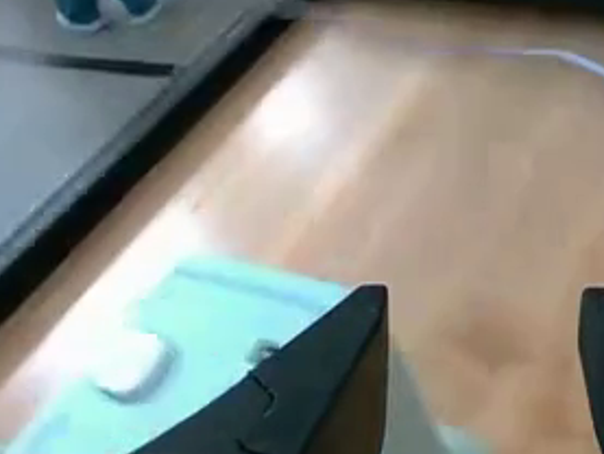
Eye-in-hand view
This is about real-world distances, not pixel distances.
What distance separates the point at (x=432, y=108) from the point at (x=356, y=136)? A rough figure will do. Answer in a sentence.
=> Measured point to point, the point at (x=432, y=108) and the point at (x=356, y=136) are 4 cm apart.
Measure how far the point at (x=581, y=94) and the point at (x=267, y=121) are from each other. A rough figure will do. Answer in a sentence.
=> distance from the point at (x=581, y=94) to the point at (x=267, y=121) is roughly 16 cm
Give me the depth of the point at (x=33, y=123). A rough figure will do. Answer in a sentence.
=> From the lens, the point at (x=33, y=123) is about 256 cm away.
Any idea how far the point at (x=33, y=123) is from the point at (x=323, y=199)? A rough figure will do. Answer in a sentence.
=> A string stretched from the point at (x=33, y=123) to the point at (x=323, y=199) would measure 244 cm.
